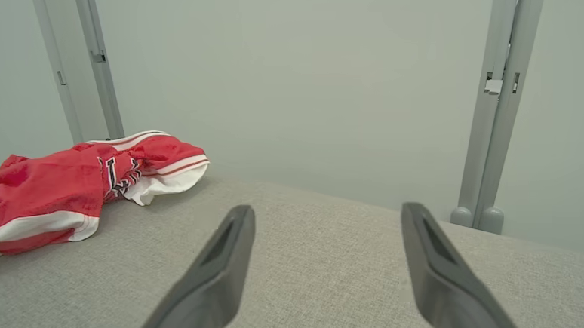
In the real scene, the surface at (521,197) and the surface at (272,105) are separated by 52.5 centimeters, point to point.
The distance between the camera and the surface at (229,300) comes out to 8.1 centimeters.
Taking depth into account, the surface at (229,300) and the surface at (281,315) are 21.8 centimeters apart.
